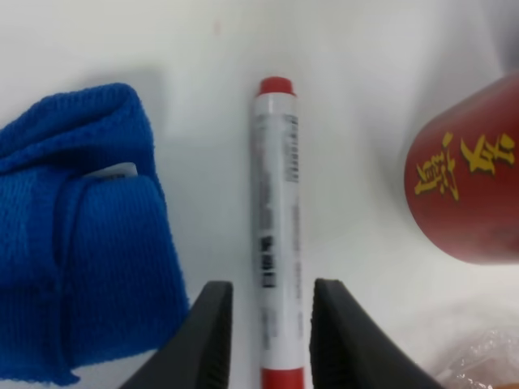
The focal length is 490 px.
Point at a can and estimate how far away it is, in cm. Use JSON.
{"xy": [470, 195], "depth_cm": 15.4}
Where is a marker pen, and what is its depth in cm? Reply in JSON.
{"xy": [276, 195], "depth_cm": 17.8}
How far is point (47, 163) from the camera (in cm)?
12.9
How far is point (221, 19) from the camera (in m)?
0.19
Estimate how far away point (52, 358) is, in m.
0.11
